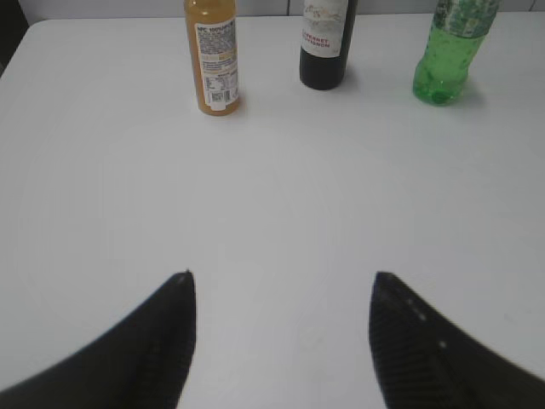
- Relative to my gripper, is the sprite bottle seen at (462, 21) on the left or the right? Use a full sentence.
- With respect to the fingers, the sprite bottle seen at (462, 21) is located on the right.
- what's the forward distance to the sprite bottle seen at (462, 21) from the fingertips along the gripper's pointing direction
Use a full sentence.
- The remaining forward travel before the fingers are even with the sprite bottle seen at (462, 21) is 37 cm.
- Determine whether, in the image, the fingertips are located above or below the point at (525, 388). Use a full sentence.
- The fingertips appear above the point at (525, 388) in the image.
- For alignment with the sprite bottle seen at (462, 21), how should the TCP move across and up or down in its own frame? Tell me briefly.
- The gripper should go 19 cm right and 9 cm up.
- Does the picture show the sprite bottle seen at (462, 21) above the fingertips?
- Yes.
